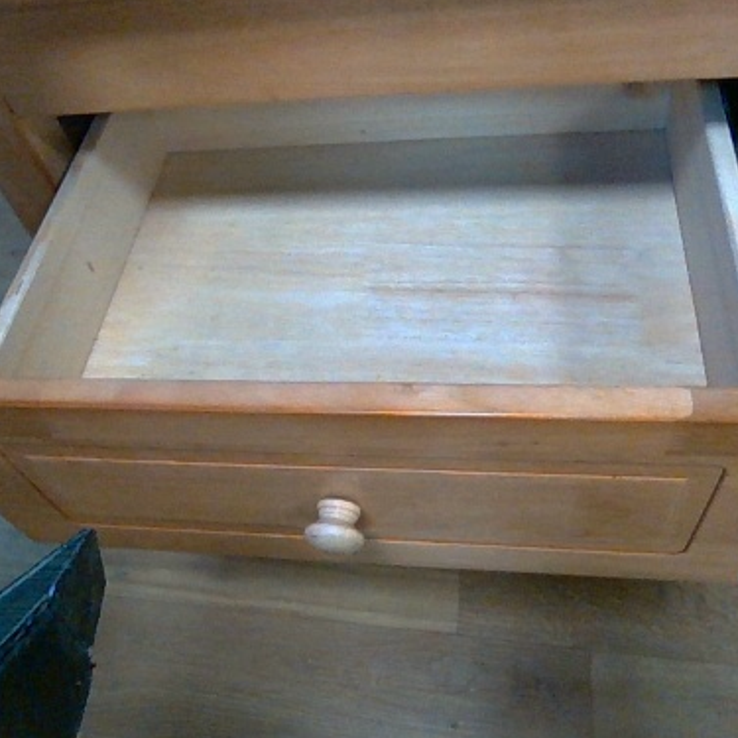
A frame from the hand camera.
Compute the distance along the gripper's forward axis from the finger tips to the drawer at <365, 402>.
(A) 30.3 centimetres
(B) 16.4 centimetres
B
